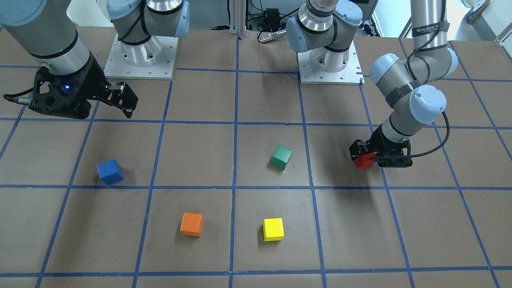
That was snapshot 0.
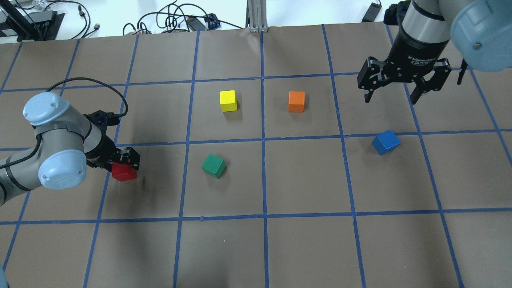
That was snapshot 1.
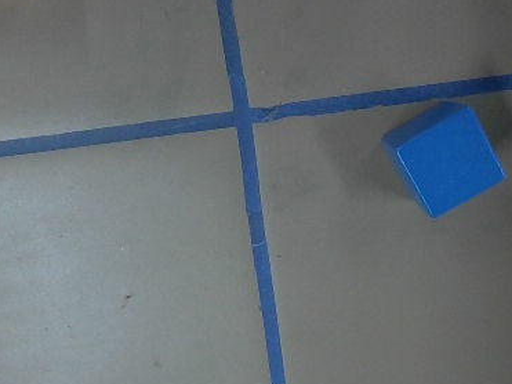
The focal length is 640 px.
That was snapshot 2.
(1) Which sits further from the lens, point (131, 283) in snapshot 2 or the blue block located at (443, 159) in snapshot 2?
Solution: point (131, 283) in snapshot 2
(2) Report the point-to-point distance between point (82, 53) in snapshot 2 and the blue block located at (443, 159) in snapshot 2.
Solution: approximately 228 millimeters
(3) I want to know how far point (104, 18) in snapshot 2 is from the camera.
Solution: approximately 401 millimeters
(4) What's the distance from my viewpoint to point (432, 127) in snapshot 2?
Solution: approximately 361 millimeters
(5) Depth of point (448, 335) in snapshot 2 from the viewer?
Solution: approximately 439 millimeters
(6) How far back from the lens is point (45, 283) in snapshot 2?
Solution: approximately 436 millimeters
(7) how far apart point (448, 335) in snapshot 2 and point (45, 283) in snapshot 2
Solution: approximately 278 millimeters
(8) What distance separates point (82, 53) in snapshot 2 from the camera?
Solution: approximately 405 millimeters
